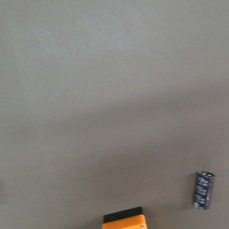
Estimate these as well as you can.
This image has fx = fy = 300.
Measured across, the small black cylinder near (204, 189) comes to 0.03m.
The actual length of the small black cylinder near (204, 189) is close to 0.07m.
